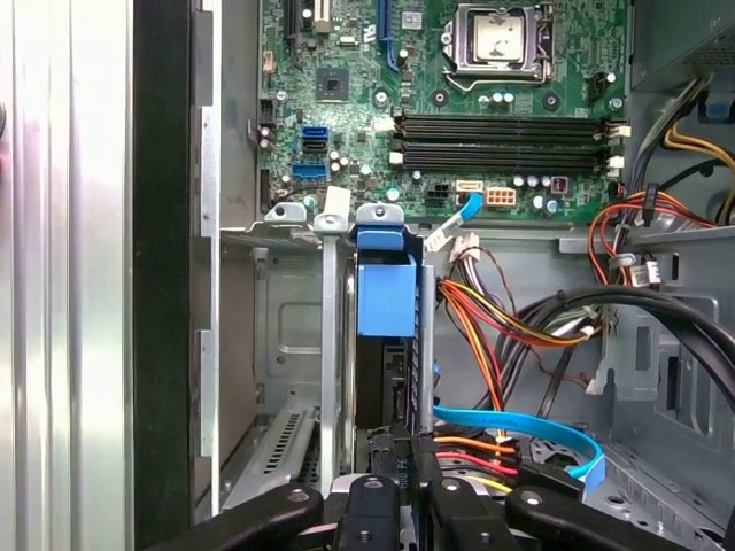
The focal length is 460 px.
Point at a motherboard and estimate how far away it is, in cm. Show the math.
Location: (411, 103)
Edge pixels: (260, 111), (624, 111)
Span in the image = 624 - 260 = 364 px
Actual span: about 24.6 cm
Depth = focal length * actual span / span in the image = 460 * 24.6 / 364 = 31.1 cm
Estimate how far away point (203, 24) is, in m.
0.153
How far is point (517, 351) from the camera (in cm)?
26.8
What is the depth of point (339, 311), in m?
0.176
